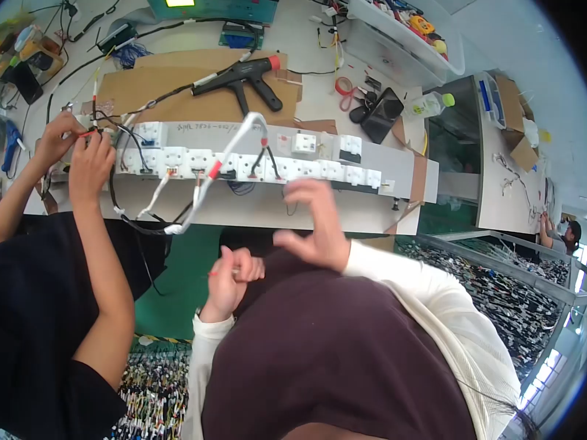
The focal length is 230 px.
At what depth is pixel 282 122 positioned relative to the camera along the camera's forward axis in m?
0.464

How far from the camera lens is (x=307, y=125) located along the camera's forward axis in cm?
49.1

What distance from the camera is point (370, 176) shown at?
1.331 ft

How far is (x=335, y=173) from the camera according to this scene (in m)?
0.397

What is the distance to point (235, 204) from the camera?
0.459 m

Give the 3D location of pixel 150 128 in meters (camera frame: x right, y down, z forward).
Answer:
(-0.234, -0.156, 0.299)

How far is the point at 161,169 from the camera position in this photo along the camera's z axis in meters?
0.321

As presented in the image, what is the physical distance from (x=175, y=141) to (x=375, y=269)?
0.412 metres

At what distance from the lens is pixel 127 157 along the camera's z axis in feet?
0.973

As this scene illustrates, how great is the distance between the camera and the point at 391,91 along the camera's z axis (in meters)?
0.510

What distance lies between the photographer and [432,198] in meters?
0.520

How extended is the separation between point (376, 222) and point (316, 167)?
0.271m

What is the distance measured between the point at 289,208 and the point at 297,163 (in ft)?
0.404

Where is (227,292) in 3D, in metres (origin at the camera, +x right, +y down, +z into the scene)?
(-0.094, 0.106, 0.304)

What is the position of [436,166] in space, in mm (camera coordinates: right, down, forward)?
(389, -144, 508)

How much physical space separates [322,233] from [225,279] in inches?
5.90
